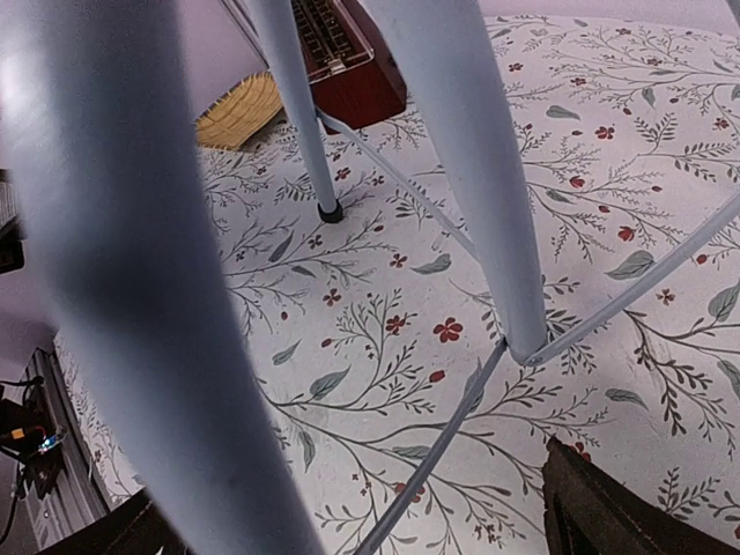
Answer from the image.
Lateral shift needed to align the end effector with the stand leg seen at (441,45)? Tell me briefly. 1.1 centimetres to the right or so.
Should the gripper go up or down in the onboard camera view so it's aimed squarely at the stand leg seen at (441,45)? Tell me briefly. Up.
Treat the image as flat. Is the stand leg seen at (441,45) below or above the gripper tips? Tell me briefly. The stand leg seen at (441,45) appears above the gripper tips in the image.
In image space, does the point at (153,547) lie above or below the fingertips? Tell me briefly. In the picture, the point at (153,547) is below the fingertips.
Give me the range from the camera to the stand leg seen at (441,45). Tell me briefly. About 6.1 centimetres.
